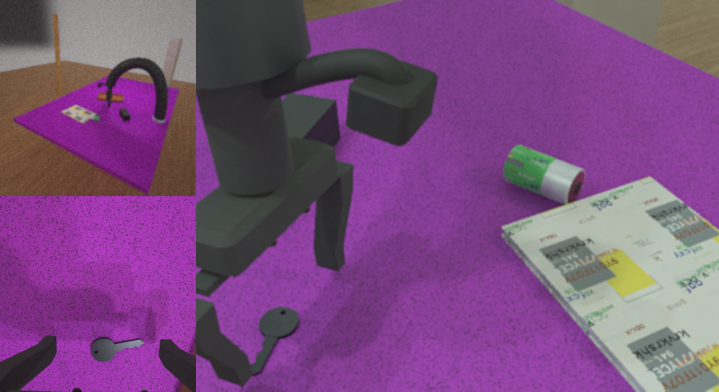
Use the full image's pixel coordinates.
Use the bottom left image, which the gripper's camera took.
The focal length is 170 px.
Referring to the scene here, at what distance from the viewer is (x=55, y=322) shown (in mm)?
180

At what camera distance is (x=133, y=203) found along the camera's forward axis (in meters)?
0.16

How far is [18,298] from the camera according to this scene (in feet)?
0.57

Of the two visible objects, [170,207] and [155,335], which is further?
[155,335]

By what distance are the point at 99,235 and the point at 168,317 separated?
0.354ft

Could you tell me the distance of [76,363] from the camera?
0.614ft

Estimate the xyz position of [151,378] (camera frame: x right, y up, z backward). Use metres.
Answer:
(0.059, -0.094, -0.191)

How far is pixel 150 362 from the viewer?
187mm

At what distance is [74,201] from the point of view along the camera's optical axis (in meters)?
0.16

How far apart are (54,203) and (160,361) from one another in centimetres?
19.2

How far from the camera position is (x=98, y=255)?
169mm

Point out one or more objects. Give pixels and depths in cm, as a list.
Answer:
- key [110, 348]: 18.1 cm

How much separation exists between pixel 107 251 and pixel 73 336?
0.09m

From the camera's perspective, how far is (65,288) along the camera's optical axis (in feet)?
0.57

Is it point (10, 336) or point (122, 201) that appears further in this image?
point (10, 336)

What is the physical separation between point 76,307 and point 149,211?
115 mm

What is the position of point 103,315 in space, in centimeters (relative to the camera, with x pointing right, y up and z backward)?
(0.5, -2.2, -17.8)
